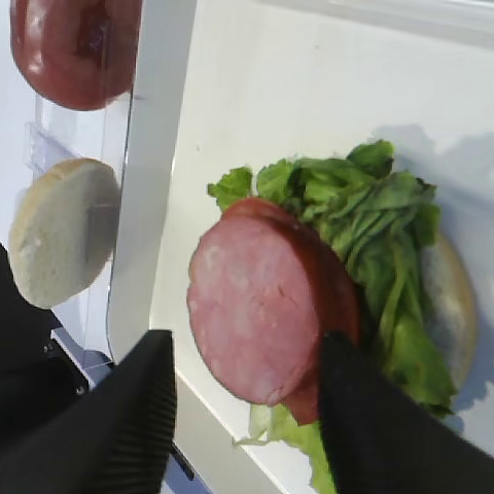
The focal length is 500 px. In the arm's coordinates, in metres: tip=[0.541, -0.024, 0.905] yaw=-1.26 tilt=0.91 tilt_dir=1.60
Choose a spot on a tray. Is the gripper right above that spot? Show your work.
Tray: at (465, 82)
Going straight down, the gripper lands at: (372, 328)
Gap right in the picture: about 0.007 m
Gap up in the picture: about 0.073 m
Picture right, in the arm's axes = (cos(yaw), sin(yaw)) = (cos(-1.26), sin(-1.26)) = (0.306, -0.952)
Picture up, in the arm's axes = (-sin(yaw), cos(yaw)) = (0.952, 0.306)
Move = gap right * picture right + gap up * picture up = 0.007 * (0.306, -0.952) + 0.073 * (0.952, 0.306) = (0.072, 0.016) m
New position = tip + move = (0.541, -0.024) + (0.072, 0.016) = (0.613, -0.008) m
Distance to move = sqrt(0.072^2 + 0.016^2) = 0.074 m
Lined up (within 0.02 m)? 0.074 >= 0.02, so no
